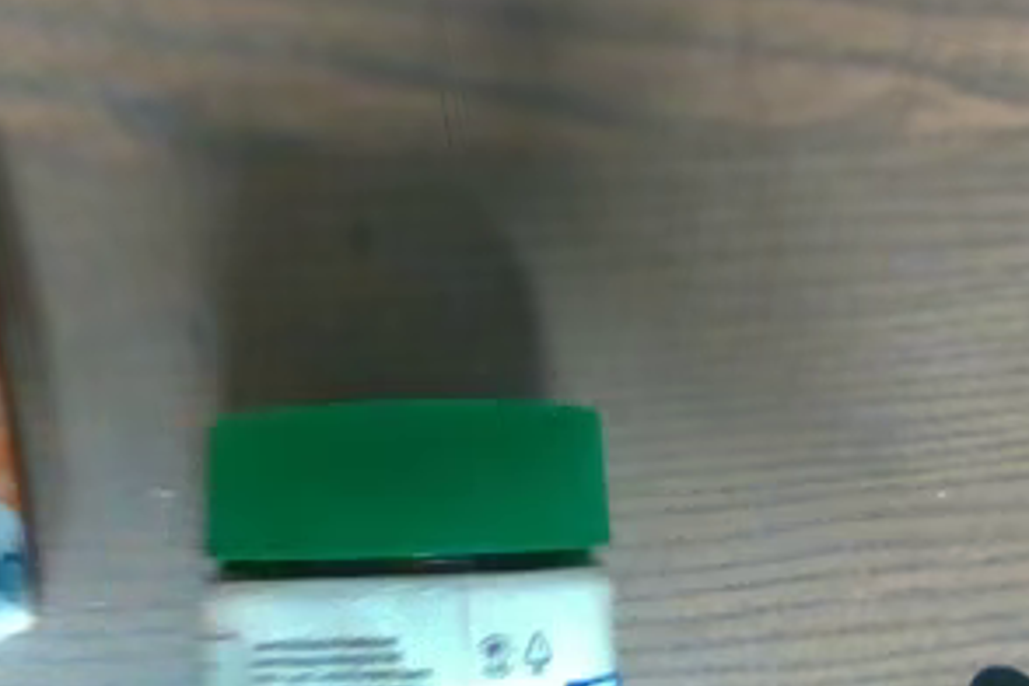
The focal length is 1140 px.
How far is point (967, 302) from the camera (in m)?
0.24
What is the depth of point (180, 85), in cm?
23.0
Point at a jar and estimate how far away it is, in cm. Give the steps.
Position in the image: (414, 684)
Edge pixels: (208, 679), (617, 679)
Apparent size = 617 - 208 = 409 px
Actual size ~ 6.0 cm
Distance from the camera = focal length * actual size / apparent size = 1140 * 6.0 / 409 = 16.7 cm
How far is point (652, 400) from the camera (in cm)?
23.1
